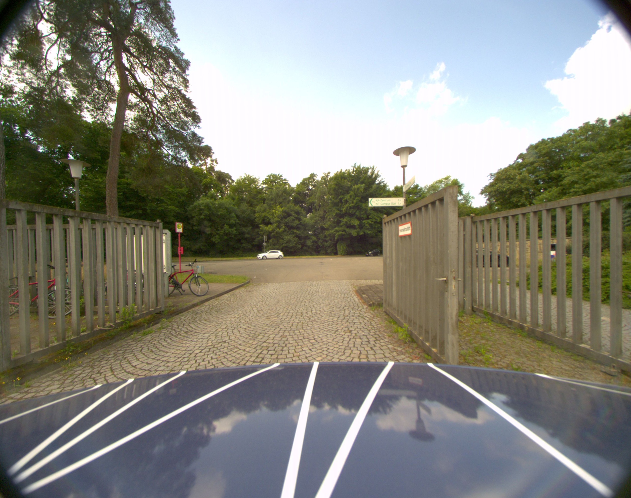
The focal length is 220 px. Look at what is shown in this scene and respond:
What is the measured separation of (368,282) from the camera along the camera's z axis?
1108 cm

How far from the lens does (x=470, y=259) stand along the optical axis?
16.0ft

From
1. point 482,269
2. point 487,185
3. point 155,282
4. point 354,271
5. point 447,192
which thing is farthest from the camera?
point 447,192

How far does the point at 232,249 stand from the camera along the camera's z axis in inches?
1838

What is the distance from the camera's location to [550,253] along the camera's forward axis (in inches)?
130

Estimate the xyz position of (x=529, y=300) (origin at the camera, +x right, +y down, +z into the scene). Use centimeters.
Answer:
(357, 83, 372)

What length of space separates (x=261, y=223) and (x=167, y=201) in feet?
58.8

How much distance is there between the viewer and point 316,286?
10.0 meters

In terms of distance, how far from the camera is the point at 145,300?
498 cm

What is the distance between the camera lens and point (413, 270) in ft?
11.2

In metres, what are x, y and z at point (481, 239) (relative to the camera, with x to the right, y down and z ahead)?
(3.52, -0.25, 4.72)

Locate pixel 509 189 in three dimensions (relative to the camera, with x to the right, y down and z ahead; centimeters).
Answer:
(3160, -1014, 3632)

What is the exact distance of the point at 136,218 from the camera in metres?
30.0

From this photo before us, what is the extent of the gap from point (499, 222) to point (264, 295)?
7502 millimetres

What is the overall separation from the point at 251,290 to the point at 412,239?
802cm

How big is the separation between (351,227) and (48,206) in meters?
43.1

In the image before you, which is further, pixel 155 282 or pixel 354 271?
pixel 354 271

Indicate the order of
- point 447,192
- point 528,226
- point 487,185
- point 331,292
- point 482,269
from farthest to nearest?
point 447,192
point 487,185
point 331,292
point 482,269
point 528,226

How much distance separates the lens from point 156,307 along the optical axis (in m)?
5.22

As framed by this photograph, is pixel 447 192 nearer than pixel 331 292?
No

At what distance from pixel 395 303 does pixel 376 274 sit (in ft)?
32.4

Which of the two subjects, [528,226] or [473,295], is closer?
[528,226]

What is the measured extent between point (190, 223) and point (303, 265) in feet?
93.8
